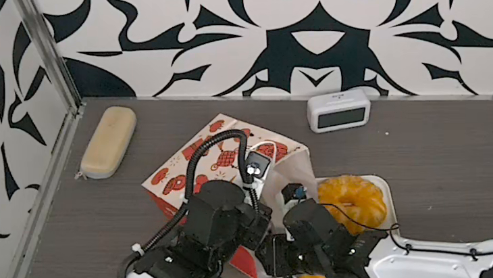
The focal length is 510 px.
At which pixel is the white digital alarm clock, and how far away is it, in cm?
(351, 110), 111.4 cm
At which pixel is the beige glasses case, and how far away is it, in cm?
(111, 139), 110.8 cm
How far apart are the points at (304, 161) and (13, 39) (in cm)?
65.7
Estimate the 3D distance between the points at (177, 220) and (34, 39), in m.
0.718
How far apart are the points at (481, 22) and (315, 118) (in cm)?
42.5
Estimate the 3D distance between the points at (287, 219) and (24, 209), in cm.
66.5
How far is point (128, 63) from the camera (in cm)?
119.8
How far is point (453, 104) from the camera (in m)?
1.255
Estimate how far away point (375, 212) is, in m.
0.989
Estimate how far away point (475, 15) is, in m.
1.109
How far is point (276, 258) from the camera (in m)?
0.805
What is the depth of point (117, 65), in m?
1.196
